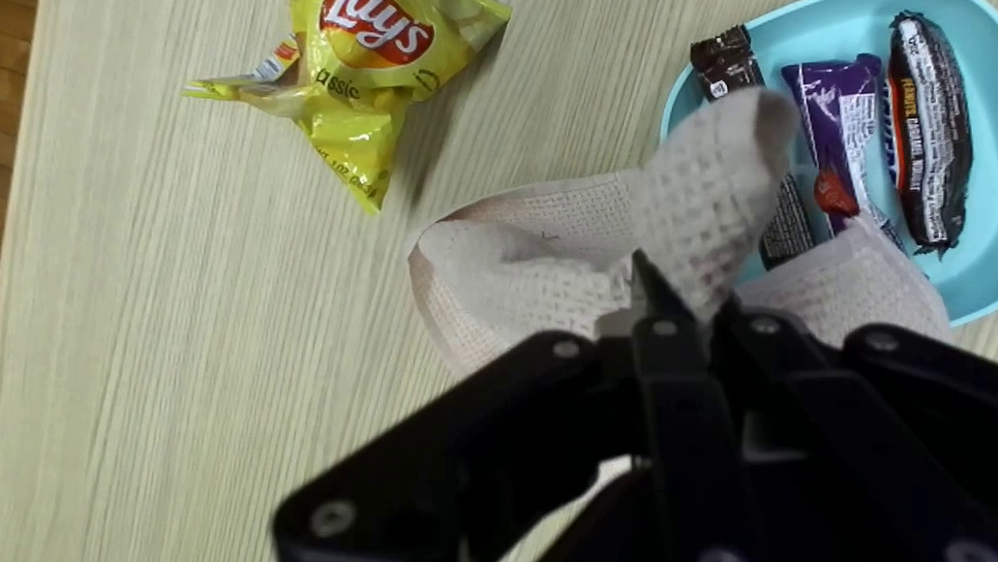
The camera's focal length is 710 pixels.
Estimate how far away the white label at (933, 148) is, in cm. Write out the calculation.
True span ≈ 11.1 cm
Opposite edges: (917, 24), (945, 238)
Span in pixels = √((945 - 917)² + (238 - 24)²) = 216 px
Depth = focal length × true span / span in pixels = 710 × 11.1 / 216 = 36.5 cm
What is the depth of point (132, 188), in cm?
47.2
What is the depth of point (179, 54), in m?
0.456
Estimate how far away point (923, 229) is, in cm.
37.3
